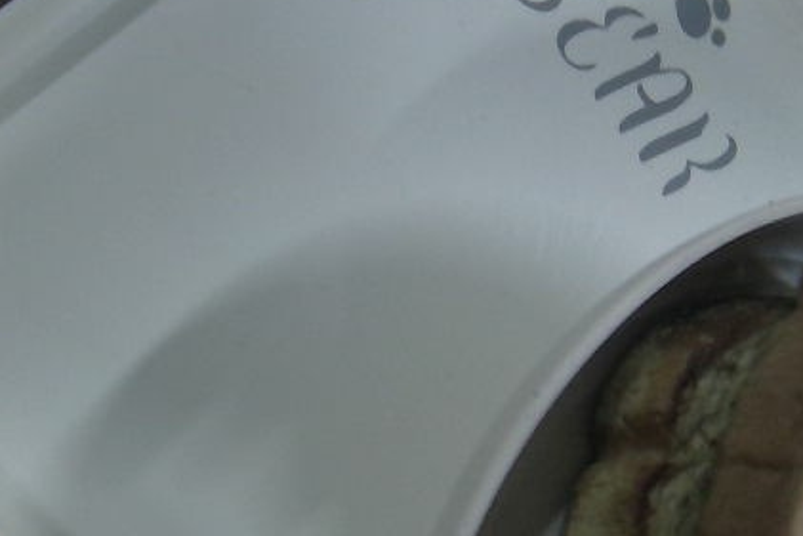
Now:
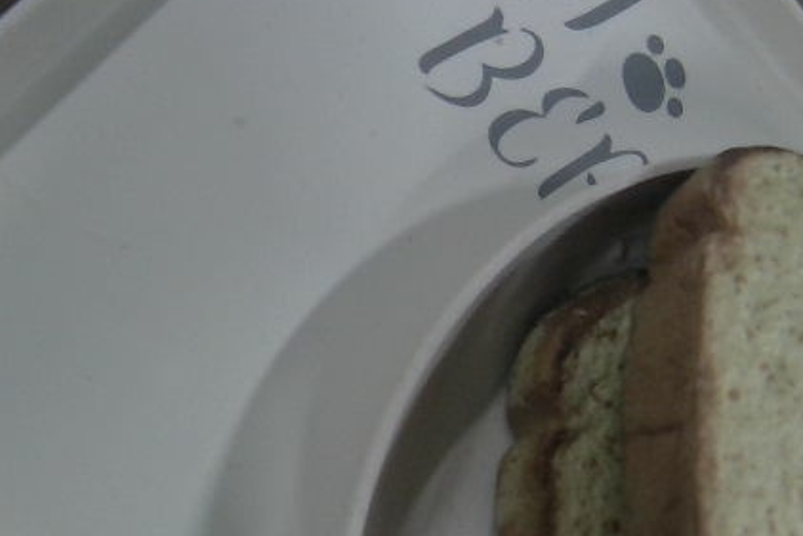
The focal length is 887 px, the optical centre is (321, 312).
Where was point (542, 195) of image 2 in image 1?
[598, 97]
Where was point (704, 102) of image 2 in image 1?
[747, 41]
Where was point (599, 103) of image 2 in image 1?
[653, 24]
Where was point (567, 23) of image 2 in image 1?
out of view
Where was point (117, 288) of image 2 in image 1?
[239, 124]
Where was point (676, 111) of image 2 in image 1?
[719, 41]
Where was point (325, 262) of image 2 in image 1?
[410, 127]
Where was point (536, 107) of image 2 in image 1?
[600, 20]
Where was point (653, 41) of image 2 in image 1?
out of view
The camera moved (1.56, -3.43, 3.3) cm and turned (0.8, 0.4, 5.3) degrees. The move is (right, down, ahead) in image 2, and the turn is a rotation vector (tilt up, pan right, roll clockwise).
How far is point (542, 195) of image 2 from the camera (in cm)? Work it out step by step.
Same point in image 1: (598, 97)
Lens distortion: small
Without the rotation = (598, 97) rotated by (-0.8, -0.4, -5.3) degrees = (570, 86)
Shift in y = 86 − 195 = -109 px
Pixels from centre = 86 − 312 = -226 px
Depth = (focal length × move down − pixels from centre × move ahead) / shift = (887 × (-3.43) − (-226) × 3.3) / (-109) = (-3042.41 − (-745.8)) / (-109) = -2296.61 / (-109) = 21.1 cm
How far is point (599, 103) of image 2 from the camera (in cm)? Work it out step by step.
Same point in image 1: (653, 24)
Lens distortion: small
Without the rotation = (653, 24) rotated by (-0.8, -0.4, -5.3) degrees = (617, 9)
Shift in y = 9 − 103 = -94 px
Pixels from centre = 9 − 312 = -303 px
Depth = (focal length × move down − pixels from centre × move ahead) / shift = (887 × (-3.43) − (-303) × 3.3) / (-94) = (-3042.41 − (-999.9)) / (-94) = -2042.51 / (-94) = 21.7 cm
